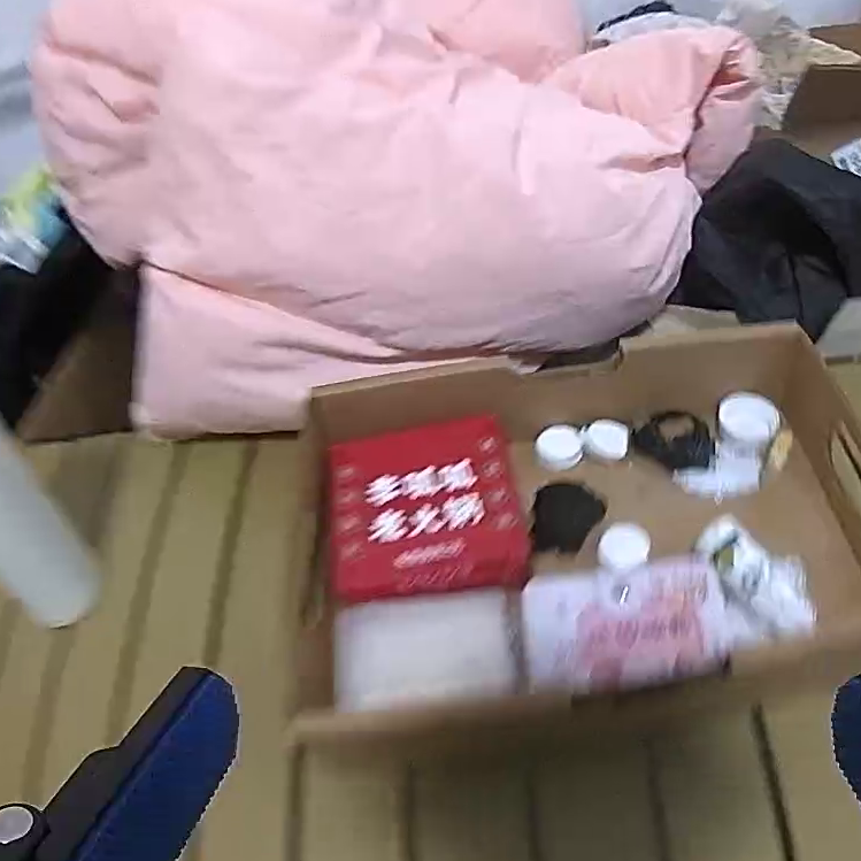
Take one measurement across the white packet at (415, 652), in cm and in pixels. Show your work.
Physical size: about 8.7 cm
Edges: (335, 660), (517, 642)
Apparent size = sqrt((517 - 335)^2 + (660 - 642)^2) = 183 px
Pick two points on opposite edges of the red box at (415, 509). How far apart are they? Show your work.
Physical size: about 10.9 cm
Edges: (325, 518), (520, 500)
Apparent size = sqrt((520 - 325)^2 + (518 - 500)^2) = 196 px
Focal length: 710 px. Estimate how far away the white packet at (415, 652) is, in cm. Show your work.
Depth = focal length * physical size / apparent size = 710 * 8.7 / 183 = 33.8 cm
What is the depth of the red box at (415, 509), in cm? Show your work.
Depth = focal length * physical size / apparent size = 710 * 10.9 / 196 = 39.5 cm
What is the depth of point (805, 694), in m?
0.332
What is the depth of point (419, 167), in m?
0.376
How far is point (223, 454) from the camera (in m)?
0.473
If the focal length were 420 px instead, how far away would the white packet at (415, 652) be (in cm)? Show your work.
Depth = focal length * physical size / apparent size = 420 * 8.7 / 183 = 20.0 cm
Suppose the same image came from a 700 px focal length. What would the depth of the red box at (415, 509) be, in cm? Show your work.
Depth = focal length * physical size / apparent size = 700 * 10.9 / 196 = 38.9 cm
